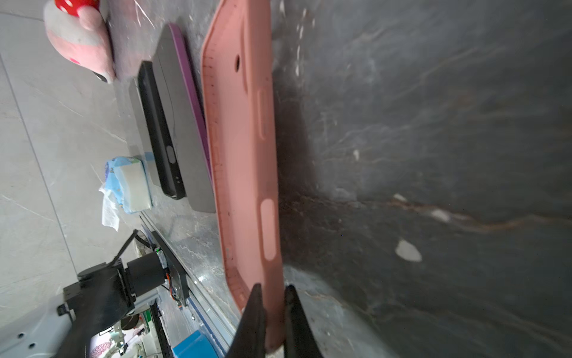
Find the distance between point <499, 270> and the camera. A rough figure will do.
I'd estimate 2 in.

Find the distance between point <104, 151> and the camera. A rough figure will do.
I'd estimate 22 in.

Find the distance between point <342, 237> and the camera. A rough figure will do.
I'd estimate 4 in.

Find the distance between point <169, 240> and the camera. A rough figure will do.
I'd estimate 15 in.

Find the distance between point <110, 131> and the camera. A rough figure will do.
I'd estimate 22 in.

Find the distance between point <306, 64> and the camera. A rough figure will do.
I'd estimate 3 in.

